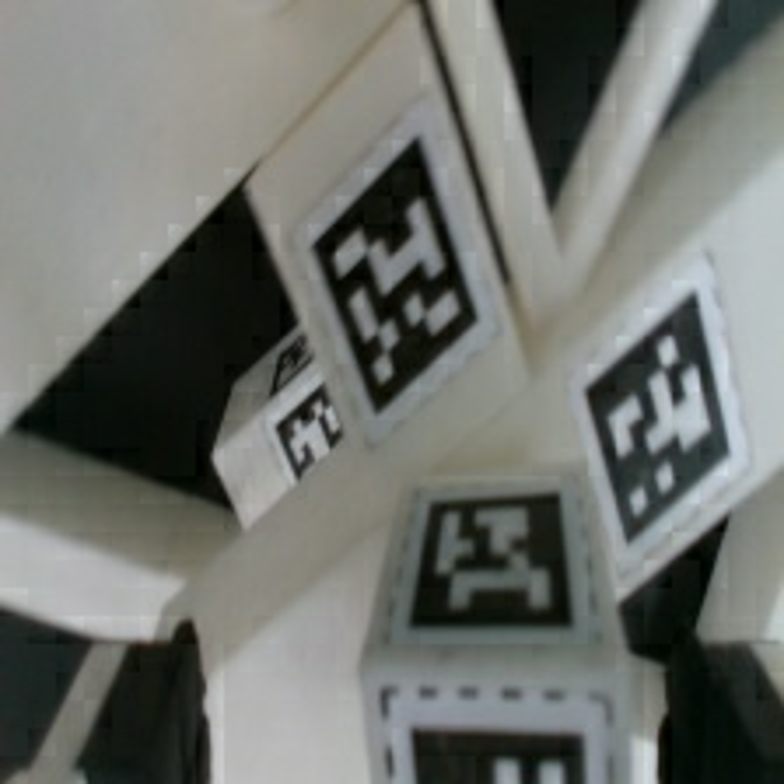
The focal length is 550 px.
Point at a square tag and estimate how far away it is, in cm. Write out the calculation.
Pixel: (397, 250)
Endpoints: (321, 298), (487, 242)
Size in the image = sqrt((487 - 321)^2 + (298 - 242)^2) = 175 px
Real size: about 2.8 cm
Depth = focal length * real size / size in the image = 550 * 2.8 / 175 = 8.8 cm
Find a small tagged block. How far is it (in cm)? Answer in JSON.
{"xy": [281, 421], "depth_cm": 17.0}
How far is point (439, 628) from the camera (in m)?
0.07
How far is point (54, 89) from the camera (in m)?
0.08
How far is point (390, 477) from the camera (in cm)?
10.1
